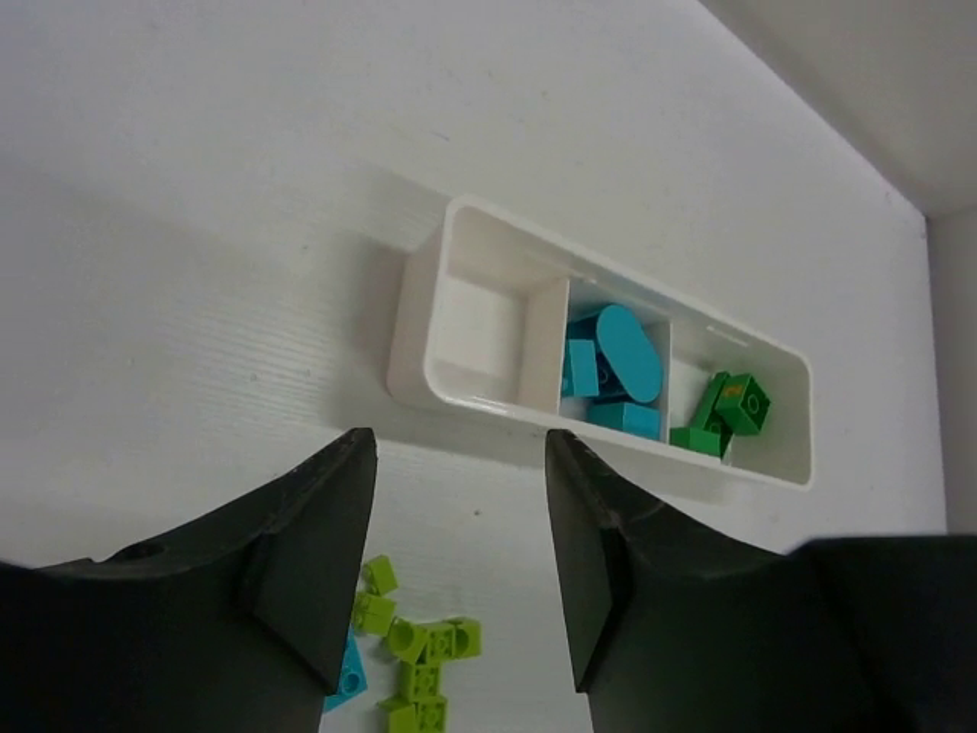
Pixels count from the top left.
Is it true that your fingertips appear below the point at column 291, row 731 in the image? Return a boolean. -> False.
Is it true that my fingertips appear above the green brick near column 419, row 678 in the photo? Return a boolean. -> True.
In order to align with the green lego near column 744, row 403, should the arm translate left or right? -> Right.
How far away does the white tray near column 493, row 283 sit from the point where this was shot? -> About 339 millimetres.
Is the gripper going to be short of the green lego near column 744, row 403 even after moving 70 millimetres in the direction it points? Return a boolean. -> True
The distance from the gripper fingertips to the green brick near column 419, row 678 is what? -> About 180 millimetres.
